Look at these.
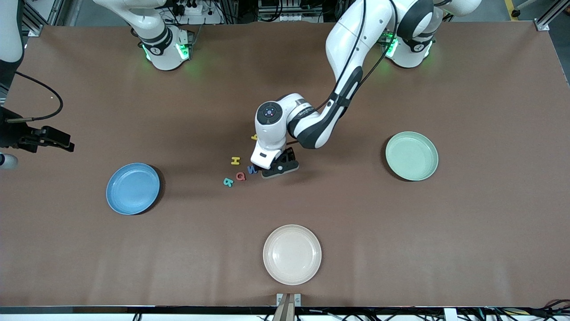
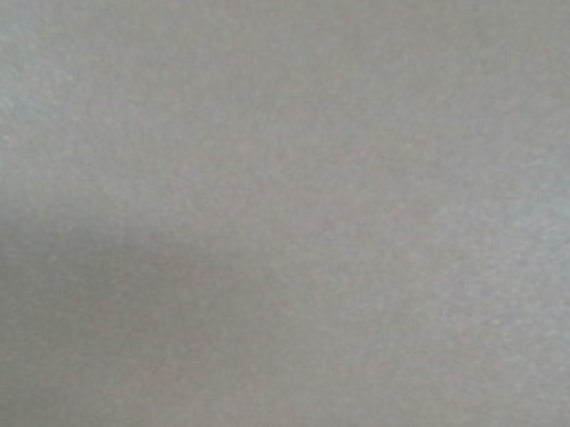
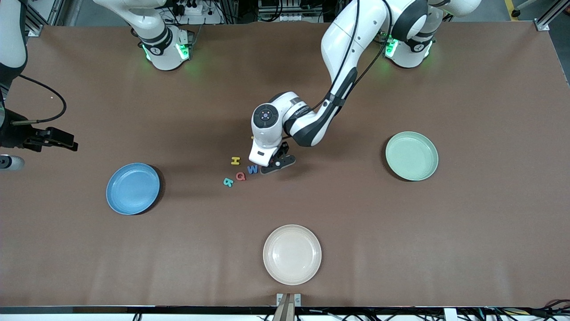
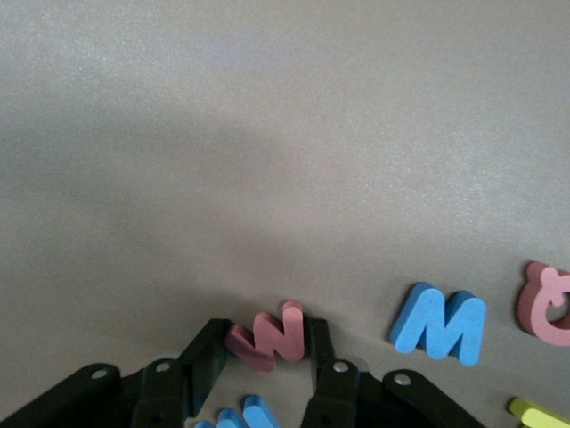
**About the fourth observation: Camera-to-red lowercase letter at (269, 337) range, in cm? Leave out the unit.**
14.7

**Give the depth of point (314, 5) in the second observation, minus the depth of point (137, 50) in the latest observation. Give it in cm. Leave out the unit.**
3.5

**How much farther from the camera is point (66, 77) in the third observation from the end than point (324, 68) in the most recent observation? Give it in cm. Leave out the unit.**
3.0

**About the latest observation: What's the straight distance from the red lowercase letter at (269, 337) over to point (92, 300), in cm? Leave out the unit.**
7.9

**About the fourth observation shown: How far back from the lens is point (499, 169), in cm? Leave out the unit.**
14.5

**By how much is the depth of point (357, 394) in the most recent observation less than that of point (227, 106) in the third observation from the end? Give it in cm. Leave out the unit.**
6.6

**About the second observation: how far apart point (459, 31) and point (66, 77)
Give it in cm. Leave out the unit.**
7.6

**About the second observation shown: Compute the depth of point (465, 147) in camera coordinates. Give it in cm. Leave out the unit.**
16.7

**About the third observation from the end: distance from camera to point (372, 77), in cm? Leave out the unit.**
16.8

